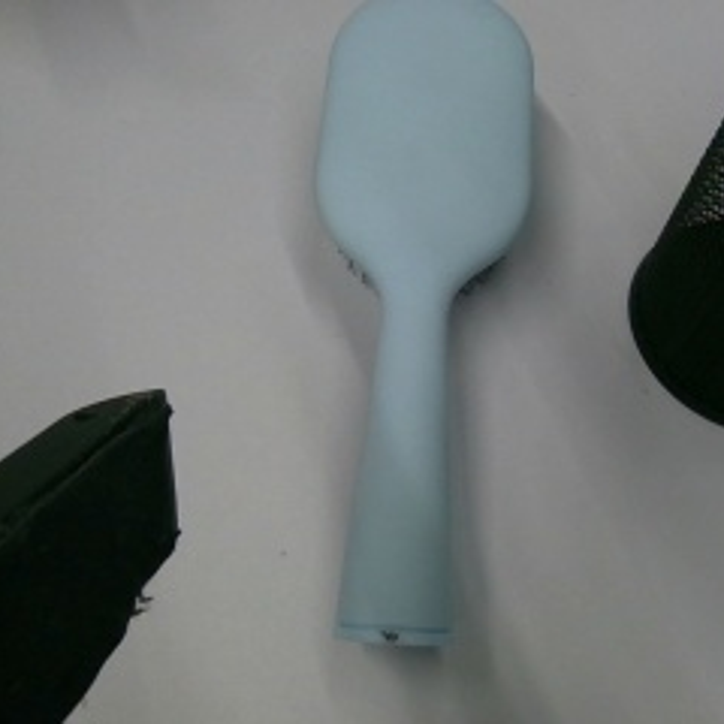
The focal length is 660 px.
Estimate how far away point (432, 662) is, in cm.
18.1
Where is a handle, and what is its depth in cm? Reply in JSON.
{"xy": [393, 589], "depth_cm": 15.9}
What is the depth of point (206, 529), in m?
0.195
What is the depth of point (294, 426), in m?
0.209
